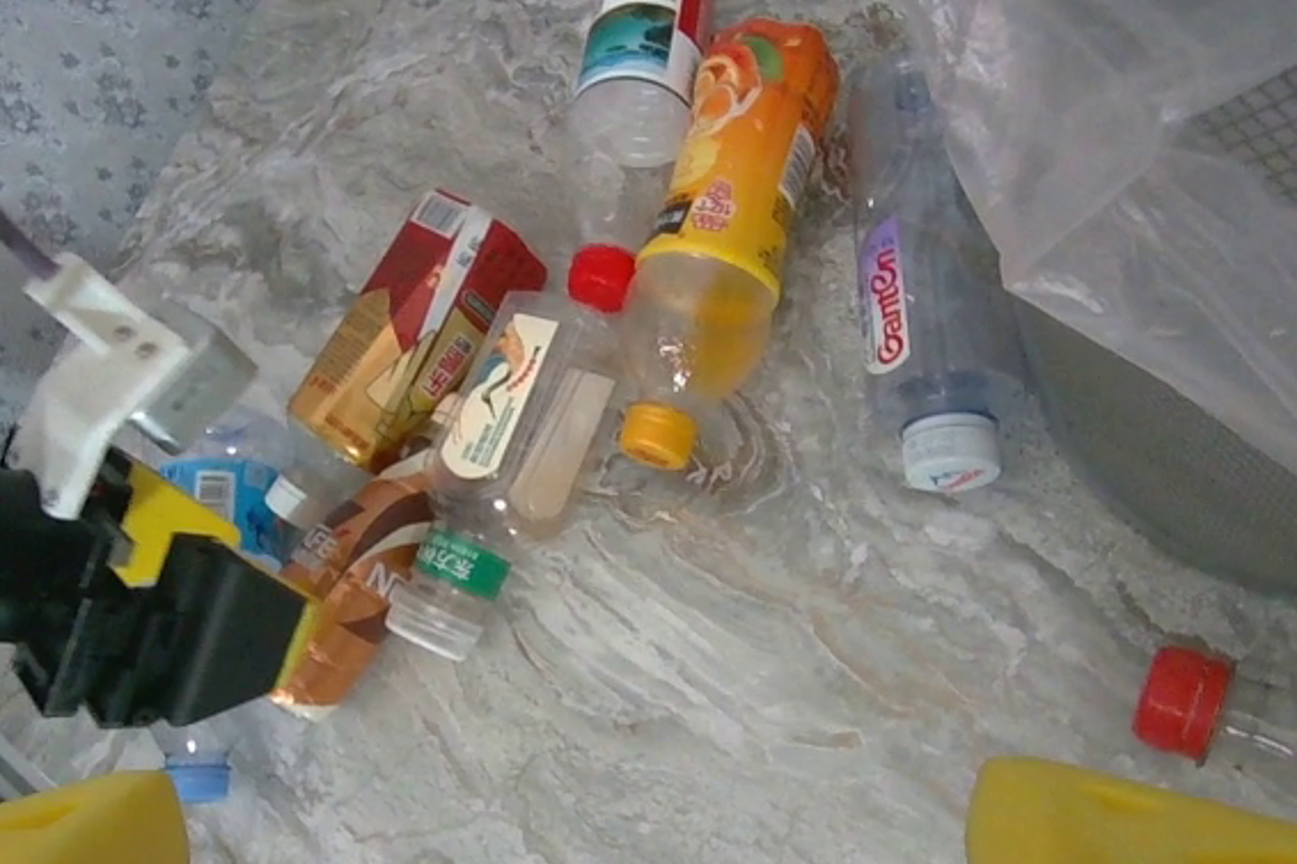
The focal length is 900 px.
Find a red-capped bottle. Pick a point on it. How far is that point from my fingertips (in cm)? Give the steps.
Where the fingertips would meet: at (576, 807), depth ≈ 9.3 cm
Red-capped bottle: at (1185, 702), depth ≈ 24.6 cm
Ahead = object depth − fingertip depth = 24.6 − 9.3 = 15.3 cm
Right of the fingertips ≈ 17.1 cm
Down from the fingertips ≈ 2.9 cm
Distance = √(ahead² + right² + down²) = √(15.3² + 17.1² + 2.9²) = 23.1 cm
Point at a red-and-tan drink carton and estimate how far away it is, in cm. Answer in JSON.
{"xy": [415, 331], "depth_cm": 42.4}
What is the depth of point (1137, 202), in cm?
10.8
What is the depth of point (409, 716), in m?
0.416
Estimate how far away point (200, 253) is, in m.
0.646
